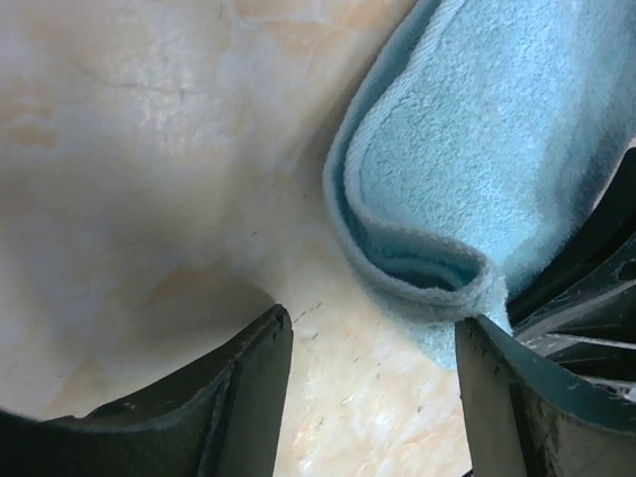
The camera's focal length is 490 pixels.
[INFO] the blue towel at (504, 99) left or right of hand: right
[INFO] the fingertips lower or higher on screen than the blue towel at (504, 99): lower
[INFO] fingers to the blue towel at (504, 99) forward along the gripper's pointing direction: 7.9cm
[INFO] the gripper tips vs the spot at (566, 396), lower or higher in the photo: higher
